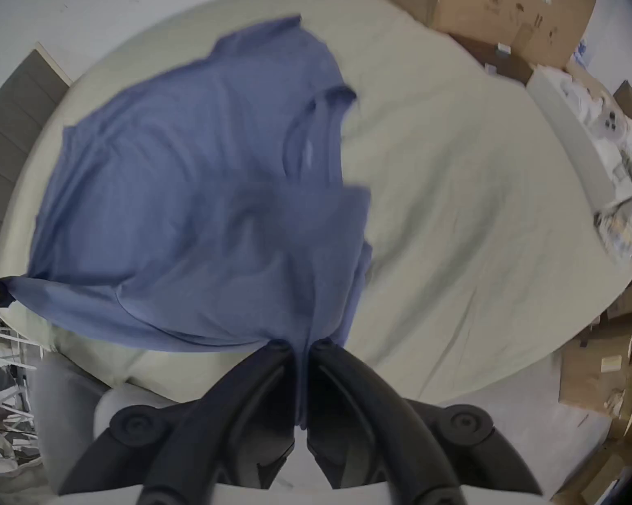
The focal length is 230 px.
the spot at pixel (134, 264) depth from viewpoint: 0.207 m
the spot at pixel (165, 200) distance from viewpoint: 0.221 m
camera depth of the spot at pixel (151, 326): 0.187 m
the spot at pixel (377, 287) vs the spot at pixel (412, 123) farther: The spot at pixel (412, 123)
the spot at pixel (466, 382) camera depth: 0.165 m
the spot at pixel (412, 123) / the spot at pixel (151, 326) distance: 0.362 m
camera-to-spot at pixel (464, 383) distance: 0.165 m
